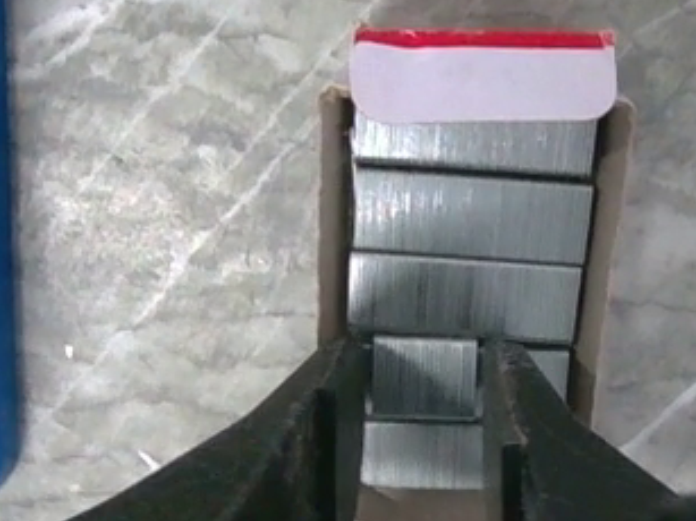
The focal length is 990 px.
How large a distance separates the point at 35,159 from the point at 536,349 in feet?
0.269

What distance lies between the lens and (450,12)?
139mm

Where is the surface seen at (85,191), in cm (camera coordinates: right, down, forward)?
(-4.0, -1.1, 15.7)

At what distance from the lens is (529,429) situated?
0.102 meters

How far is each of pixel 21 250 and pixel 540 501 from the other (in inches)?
4.16

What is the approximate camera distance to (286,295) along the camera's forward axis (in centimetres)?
15.9

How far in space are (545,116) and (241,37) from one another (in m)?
0.047

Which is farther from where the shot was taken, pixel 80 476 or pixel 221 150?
pixel 80 476

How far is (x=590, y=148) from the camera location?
13.8 cm

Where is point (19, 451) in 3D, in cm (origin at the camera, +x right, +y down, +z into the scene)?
(-5.5, 3.3, 17.6)

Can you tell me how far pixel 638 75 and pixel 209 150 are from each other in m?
0.065

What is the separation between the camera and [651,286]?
15.1 cm

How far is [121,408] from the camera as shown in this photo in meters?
0.170

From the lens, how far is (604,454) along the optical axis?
95 mm

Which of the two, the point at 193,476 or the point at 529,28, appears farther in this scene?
the point at 529,28

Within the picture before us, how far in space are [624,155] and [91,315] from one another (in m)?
0.088

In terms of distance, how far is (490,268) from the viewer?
0.147 metres

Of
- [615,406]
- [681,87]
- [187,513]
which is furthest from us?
[615,406]

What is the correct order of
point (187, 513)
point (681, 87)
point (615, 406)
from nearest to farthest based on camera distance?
point (187, 513) < point (681, 87) < point (615, 406)

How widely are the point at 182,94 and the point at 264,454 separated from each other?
68mm

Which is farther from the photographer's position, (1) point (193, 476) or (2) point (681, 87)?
(2) point (681, 87)

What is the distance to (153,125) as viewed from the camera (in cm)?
15.1

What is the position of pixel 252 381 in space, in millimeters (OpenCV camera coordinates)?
(-15, 20, 166)
